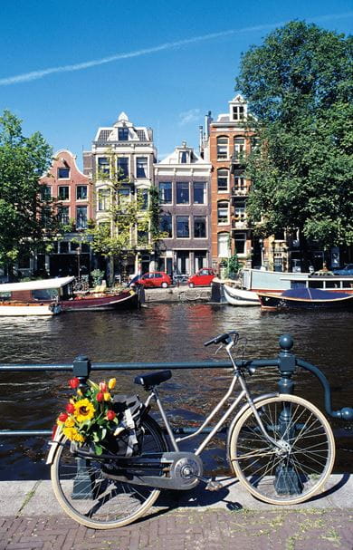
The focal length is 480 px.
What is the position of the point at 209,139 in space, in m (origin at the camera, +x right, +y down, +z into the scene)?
(3.18, -13.05, 46.41)

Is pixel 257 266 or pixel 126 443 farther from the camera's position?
pixel 257 266

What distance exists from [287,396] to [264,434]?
0.32 meters

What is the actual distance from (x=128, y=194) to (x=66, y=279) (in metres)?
17.5

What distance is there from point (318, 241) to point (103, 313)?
1638cm

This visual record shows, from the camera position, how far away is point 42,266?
44812 millimetres

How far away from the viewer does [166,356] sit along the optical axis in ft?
45.8

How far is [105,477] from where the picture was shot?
338cm

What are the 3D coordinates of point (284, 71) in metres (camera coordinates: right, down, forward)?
(7.81, -14.71, 34.88)

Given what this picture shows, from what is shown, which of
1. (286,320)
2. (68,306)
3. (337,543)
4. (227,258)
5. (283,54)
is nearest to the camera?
(337,543)

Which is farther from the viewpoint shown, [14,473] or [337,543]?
[14,473]

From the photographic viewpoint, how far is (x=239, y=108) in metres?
46.4

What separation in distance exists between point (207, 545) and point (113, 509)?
812mm

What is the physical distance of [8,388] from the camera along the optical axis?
34.3 feet

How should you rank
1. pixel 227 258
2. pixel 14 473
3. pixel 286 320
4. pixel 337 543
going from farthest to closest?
pixel 227 258, pixel 286 320, pixel 14 473, pixel 337 543

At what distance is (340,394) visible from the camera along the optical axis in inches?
371

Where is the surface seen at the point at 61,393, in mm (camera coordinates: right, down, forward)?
(-2357, 2421, 9859)

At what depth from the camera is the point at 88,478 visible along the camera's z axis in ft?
11.6

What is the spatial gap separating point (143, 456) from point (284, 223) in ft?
106

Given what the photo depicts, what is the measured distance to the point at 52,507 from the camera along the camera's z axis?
11.3ft

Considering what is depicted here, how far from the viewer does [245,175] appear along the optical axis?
1403 inches

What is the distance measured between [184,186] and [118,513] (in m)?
43.6

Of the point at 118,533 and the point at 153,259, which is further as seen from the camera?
the point at 153,259
